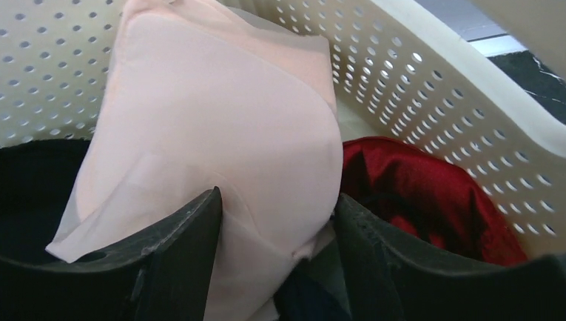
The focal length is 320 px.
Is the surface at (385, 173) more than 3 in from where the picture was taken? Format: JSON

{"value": true}

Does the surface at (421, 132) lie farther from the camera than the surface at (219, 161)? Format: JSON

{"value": true}

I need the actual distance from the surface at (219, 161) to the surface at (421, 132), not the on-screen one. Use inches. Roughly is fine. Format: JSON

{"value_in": 4}

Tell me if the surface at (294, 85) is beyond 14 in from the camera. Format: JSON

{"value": false}

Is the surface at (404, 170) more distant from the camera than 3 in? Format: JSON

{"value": true}

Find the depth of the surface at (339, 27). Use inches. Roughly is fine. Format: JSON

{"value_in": 6}

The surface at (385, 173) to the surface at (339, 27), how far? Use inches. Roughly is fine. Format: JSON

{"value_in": 3}

